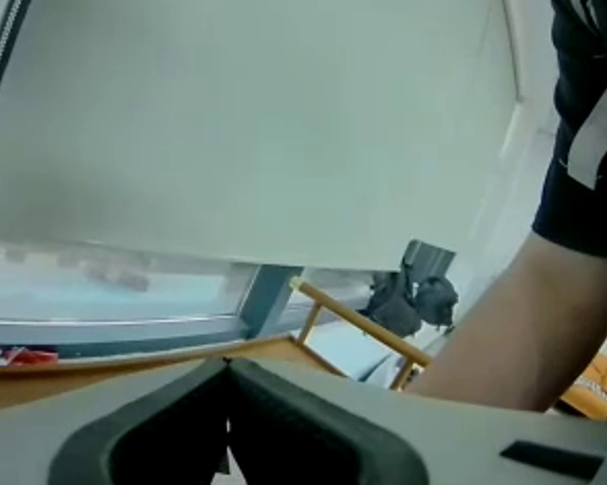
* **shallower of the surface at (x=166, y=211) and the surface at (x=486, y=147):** The surface at (x=166, y=211).
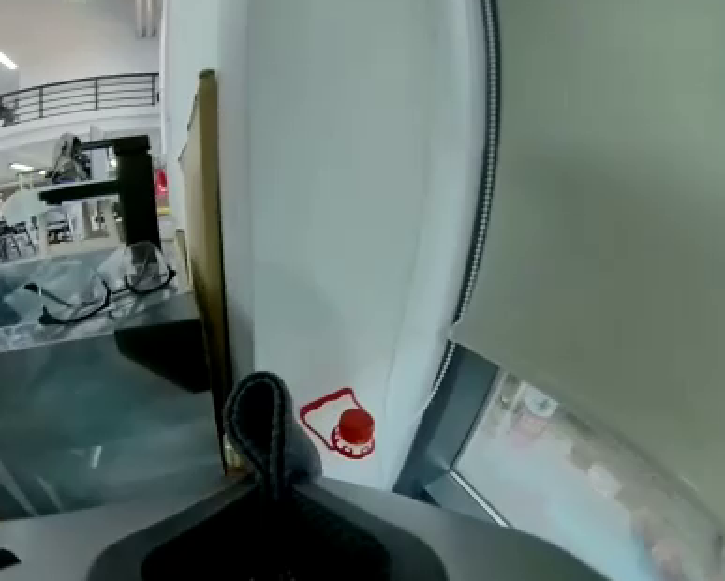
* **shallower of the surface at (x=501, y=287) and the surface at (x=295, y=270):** The surface at (x=295, y=270).
